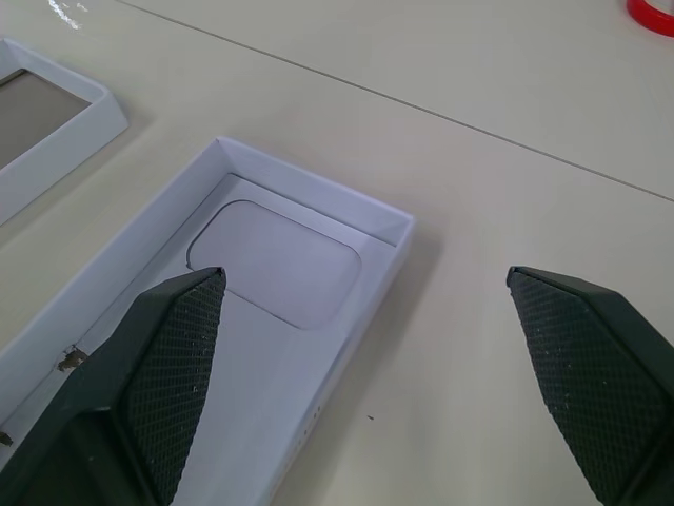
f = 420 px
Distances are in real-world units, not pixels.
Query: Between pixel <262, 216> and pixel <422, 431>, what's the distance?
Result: Around 0.123 m, point to point.
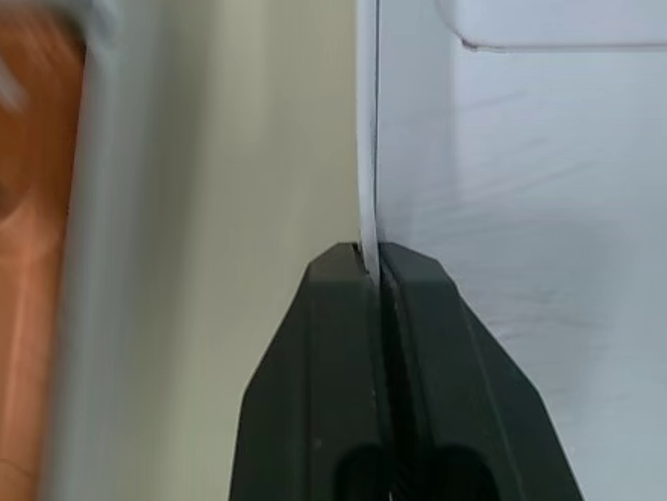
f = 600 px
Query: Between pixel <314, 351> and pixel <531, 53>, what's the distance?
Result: Around 0.065 m, point to point.
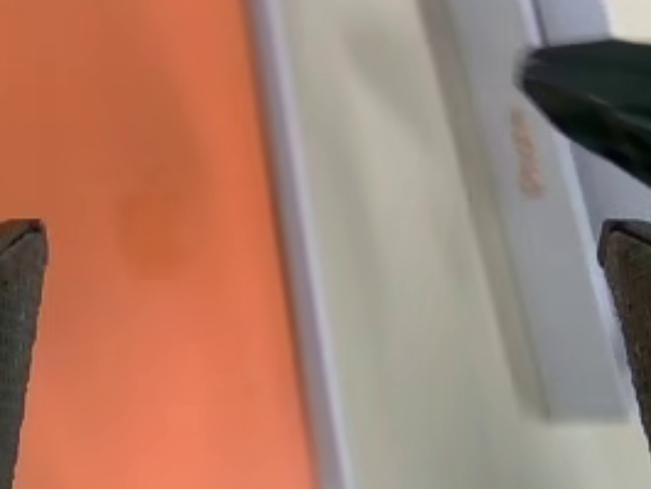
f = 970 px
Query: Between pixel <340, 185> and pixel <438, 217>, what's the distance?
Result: Around 0.054 m, point to point.
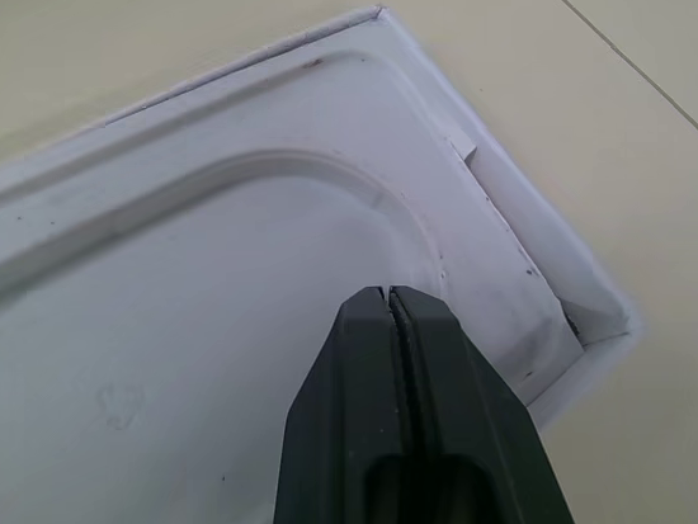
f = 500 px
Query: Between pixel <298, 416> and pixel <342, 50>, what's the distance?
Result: Around 0.095 m, point to point.
